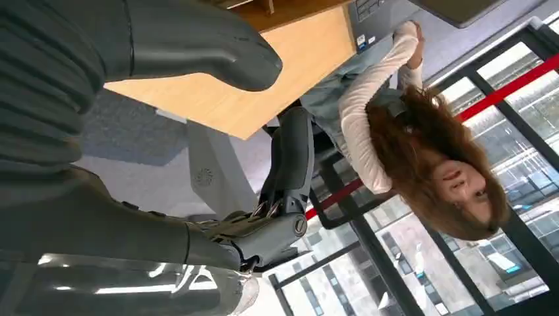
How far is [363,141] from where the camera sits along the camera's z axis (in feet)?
2.660

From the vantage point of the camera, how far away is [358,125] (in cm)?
80.8
